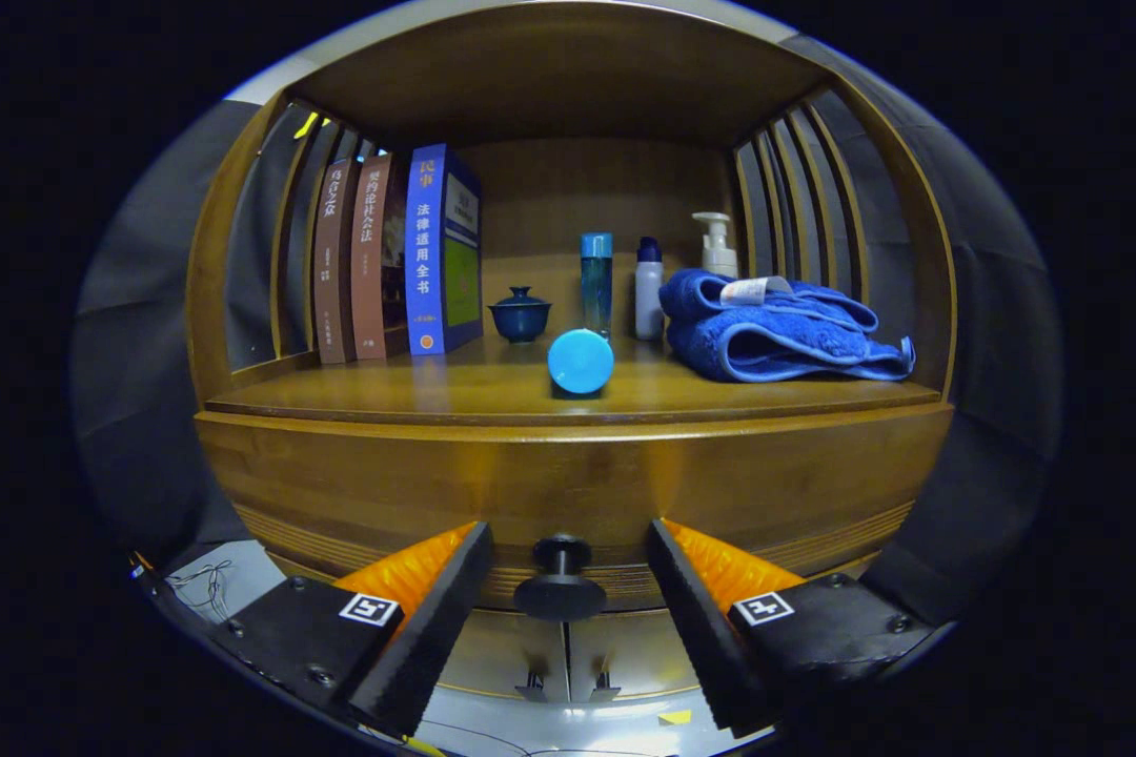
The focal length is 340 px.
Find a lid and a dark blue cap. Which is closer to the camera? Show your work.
Lid: pixel (581, 359), depth ≈ 16.8 cm
Dark blue cap: pixel (651, 256), depth ≈ 36.9 cm
Depths: 16.8 < 36.9
Closer: lid
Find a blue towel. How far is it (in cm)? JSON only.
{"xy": [688, 295], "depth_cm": 21.2}
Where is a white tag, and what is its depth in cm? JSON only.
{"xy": [745, 292], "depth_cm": 19.1}
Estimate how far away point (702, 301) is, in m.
0.200
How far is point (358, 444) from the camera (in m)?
0.129
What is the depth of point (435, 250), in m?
0.294
